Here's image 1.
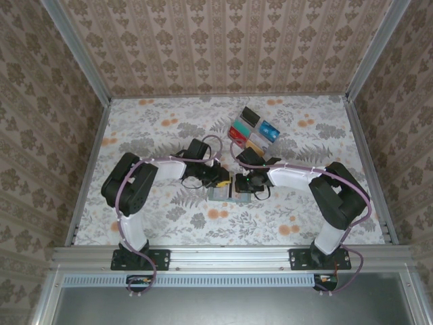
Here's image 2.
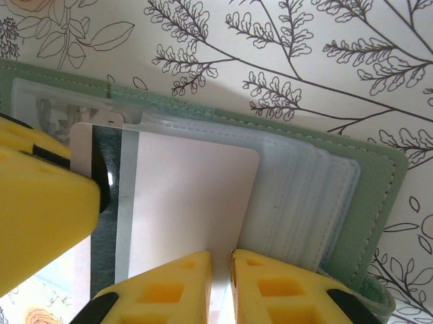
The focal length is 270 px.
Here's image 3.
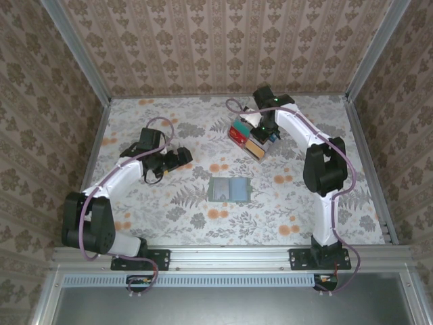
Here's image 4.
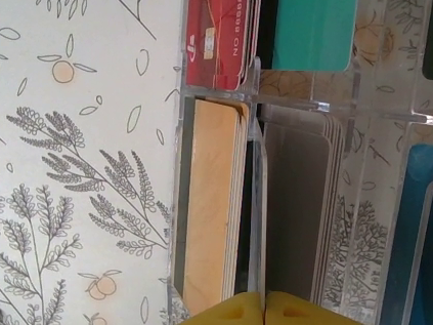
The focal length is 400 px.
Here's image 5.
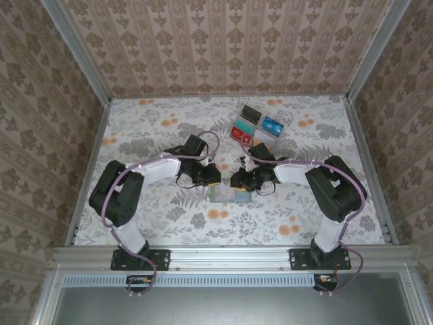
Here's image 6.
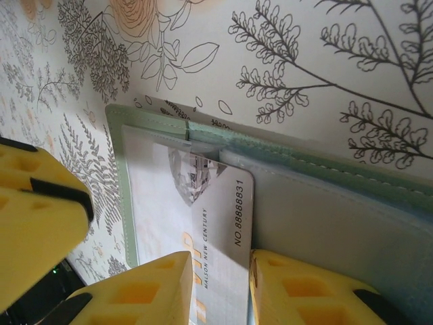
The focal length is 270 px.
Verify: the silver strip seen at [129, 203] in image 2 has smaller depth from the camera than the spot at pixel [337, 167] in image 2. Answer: No
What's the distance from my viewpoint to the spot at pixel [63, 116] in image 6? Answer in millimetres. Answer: Approx. 214 mm
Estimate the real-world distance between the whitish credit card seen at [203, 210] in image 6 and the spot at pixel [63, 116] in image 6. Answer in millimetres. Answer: Approx. 174 mm
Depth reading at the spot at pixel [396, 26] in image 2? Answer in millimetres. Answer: Approx. 68 mm
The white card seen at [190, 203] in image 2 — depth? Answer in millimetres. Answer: Approx. 93 mm
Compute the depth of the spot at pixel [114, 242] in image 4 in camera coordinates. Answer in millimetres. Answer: Approx. 190 mm
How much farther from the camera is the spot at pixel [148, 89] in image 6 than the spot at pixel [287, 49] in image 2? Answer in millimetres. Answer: 43 mm
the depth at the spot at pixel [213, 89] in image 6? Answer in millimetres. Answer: Approx. 94 mm
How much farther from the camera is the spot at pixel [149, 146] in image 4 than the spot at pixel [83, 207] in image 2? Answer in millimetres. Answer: 100 mm
